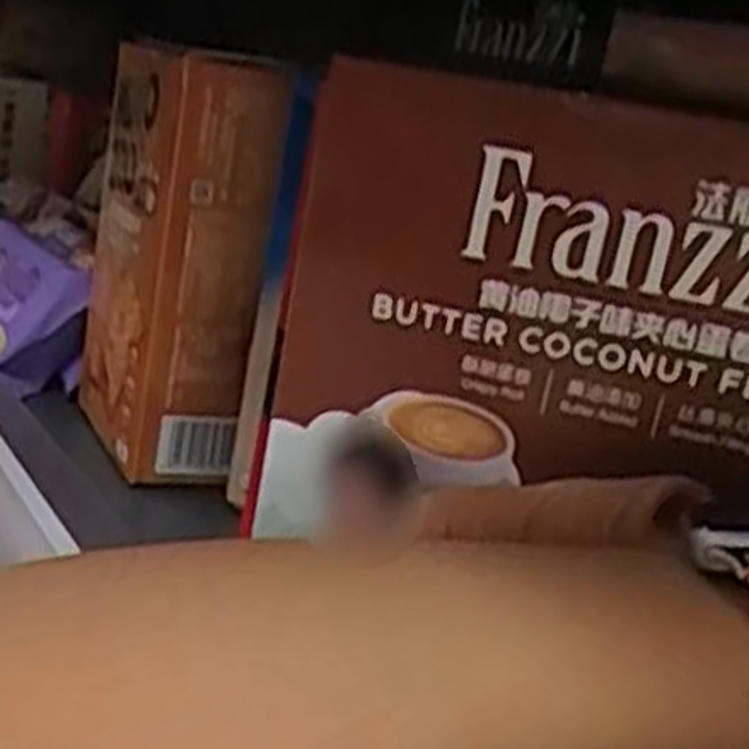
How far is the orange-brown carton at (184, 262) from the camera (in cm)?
47.2
